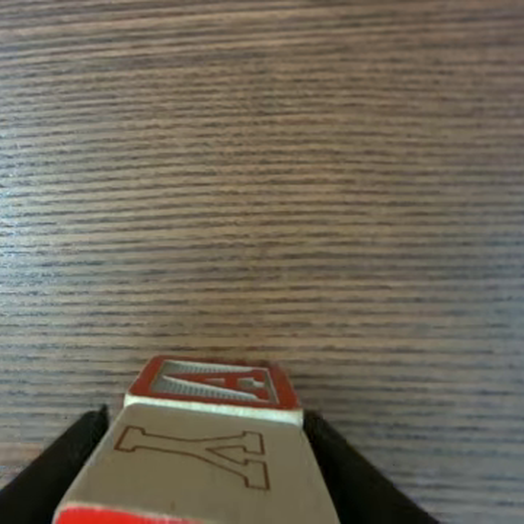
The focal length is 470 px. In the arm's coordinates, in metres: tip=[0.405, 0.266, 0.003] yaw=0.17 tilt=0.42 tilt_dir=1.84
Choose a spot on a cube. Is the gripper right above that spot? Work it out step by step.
Cube: pixel (210, 384)
Spot straight below the gripper: (204, 411)
Gap right in the image ≈ 0.002 m
Gap up in the image ≈ 0.013 m
Image right, in the arm's axes = (cos(yaw), sin(yaw)) = (cos(0.17), sin(0.17)) = (0.986, 0.169)
Image up, in the arm's axes = (-sin(yaw), cos(yaw)) = (-0.169, 0.986)
Move = gap right · image right + gap up · image up = 0.002 · (0.986, 0.169) + 0.013 · (-0.169, 0.986) = (0.000, 0.013) m
Goal = tip + move = (0.405, 0.266) + (0.000, 0.013) = (0.405, 0.279) m
Length of the move = √(0.000² + 0.013²) = 0.013 m
Lined up (within 0.02 m)? 0.013 < 0.02, so yes
